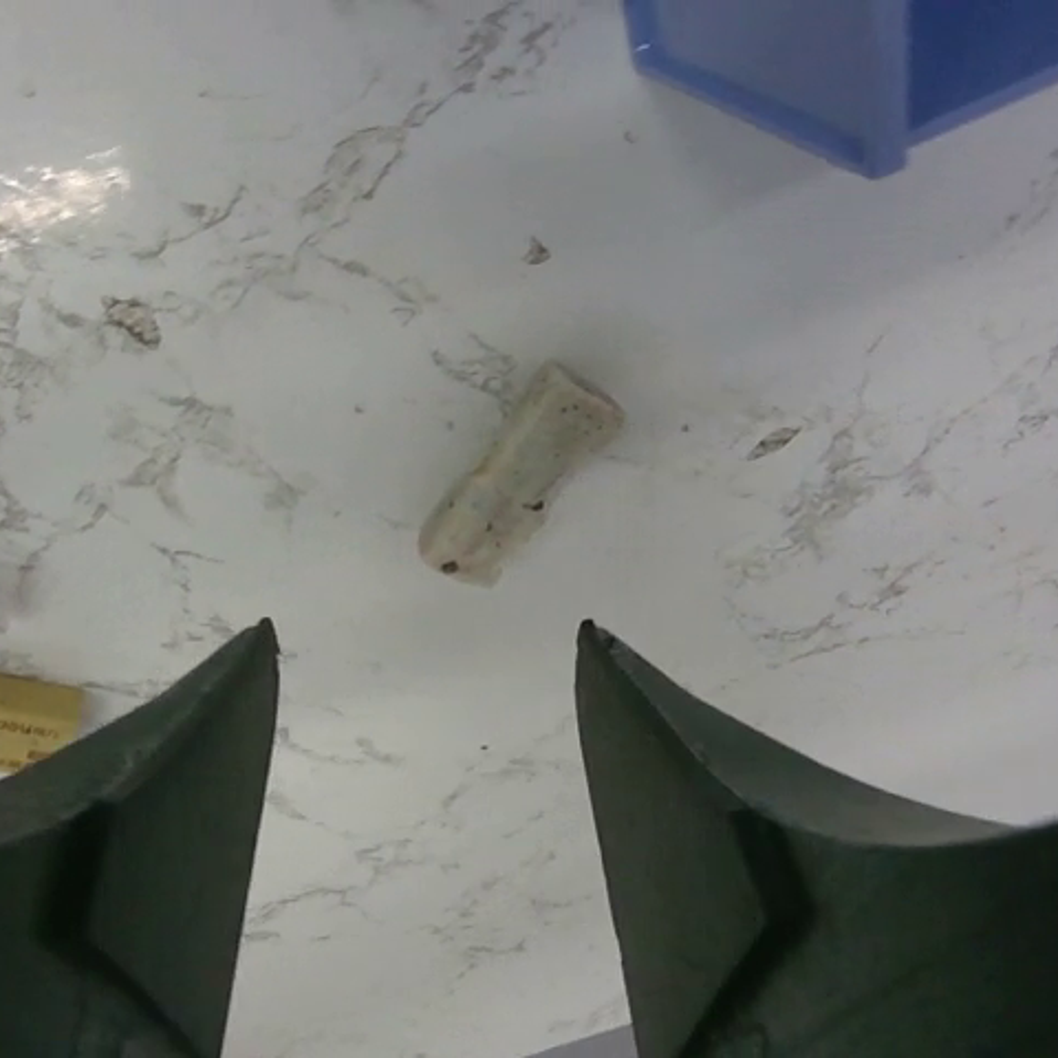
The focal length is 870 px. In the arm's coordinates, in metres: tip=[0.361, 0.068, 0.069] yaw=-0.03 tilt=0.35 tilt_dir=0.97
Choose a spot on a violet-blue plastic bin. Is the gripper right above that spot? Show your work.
Violet-blue plastic bin: pixel (851, 78)
Spot straight below the gripper: (373, 480)
Offset right in the image ≈ 0.049 m
Offset up in the image ≈ 0.088 m
Image right, in the arm's axes = (cos(yaw), sin(yaw)) = (cos(-0.03), sin(-0.03)) = (1.000, -0.030)
Image up, in the arm's axes = (-sin(yaw), cos(yaw)) = (0.030, 1.000)
Move = offset right × image right + offset up × image up = 0.049 × (1.000, -0.030) + 0.088 × (0.030, 1.000) = (0.052, 0.087) m
Goal = tip + move = (0.361, 0.068) + (0.052, 0.087) = (0.413, 0.155) m
Length of the move = √(0.052² + 0.087²) = 0.101 m
Lined up (within 0.02 m)? 0.101 ≥ 0.02, so no
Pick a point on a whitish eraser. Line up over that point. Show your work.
Whitish eraser: pixel (563, 419)
Spot straight below the gripper: (373, 480)
Offset right in the image ≈ 0.040 m
Offset up in the image ≈ 0.017 m
Image right, in the arm's axes = (cos(yaw), sin(yaw)) = (cos(-0.03), sin(-0.03)) = (1.000, -0.030)
Image up, in the arm's axes = (-sin(yaw), cos(yaw)) = (0.030, 1.000)
Move = offset right × image right + offset up × image up = 0.040 × (1.000, -0.030) + 0.017 × (0.030, 1.000) = (0.041, 0.016) m
Goal = tip + move = (0.361, 0.068) + (0.041, 0.016) = (0.402, 0.084) m
Length of the move = √(0.041² + 0.016²) = 0.044 m
Lined up before the move (within 0.02 m)? 0.044 ≥ 0.02, so no
